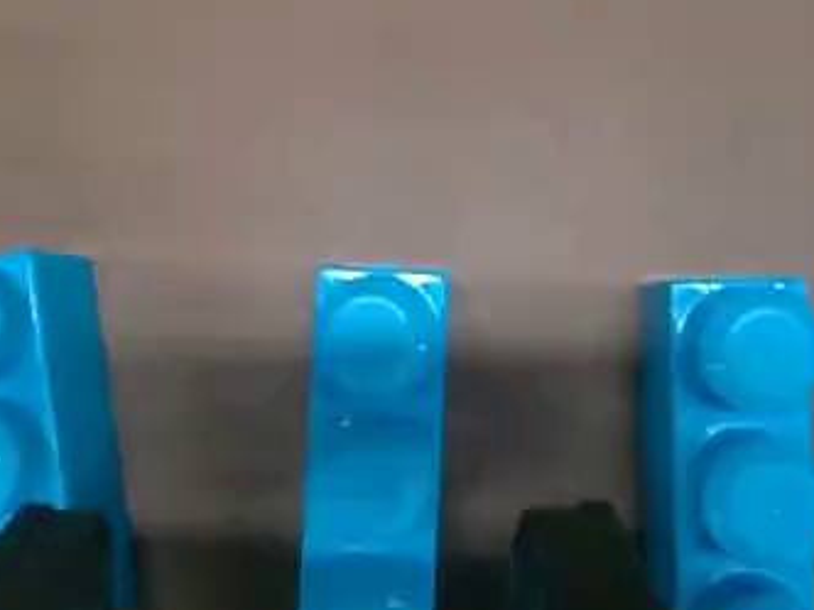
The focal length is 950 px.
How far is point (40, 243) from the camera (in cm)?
26.8
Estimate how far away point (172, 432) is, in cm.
26.1
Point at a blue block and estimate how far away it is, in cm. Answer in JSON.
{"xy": [381, 319], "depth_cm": 21.1}
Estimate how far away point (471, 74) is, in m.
0.26
